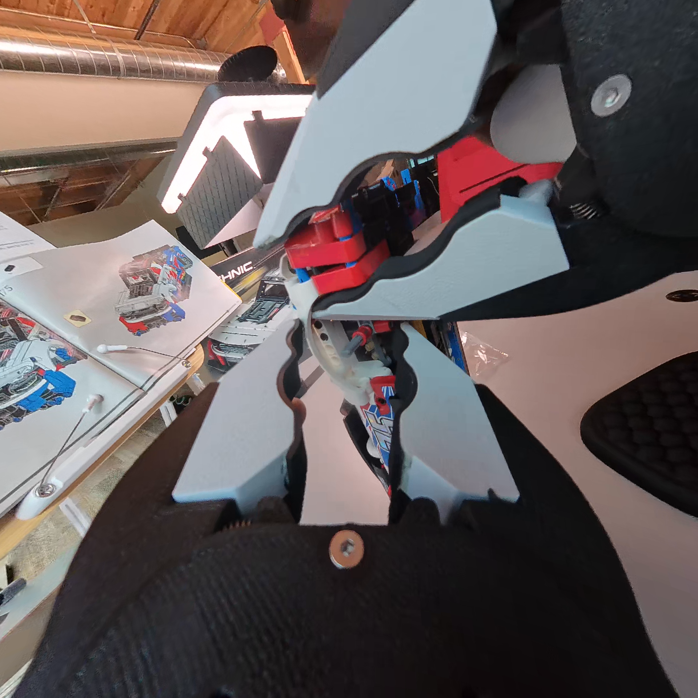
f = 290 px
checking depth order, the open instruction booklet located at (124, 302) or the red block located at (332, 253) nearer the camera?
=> the red block
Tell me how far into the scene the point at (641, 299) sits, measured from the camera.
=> about 41.5 cm
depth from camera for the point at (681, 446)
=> about 22.6 cm
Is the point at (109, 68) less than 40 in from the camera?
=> no
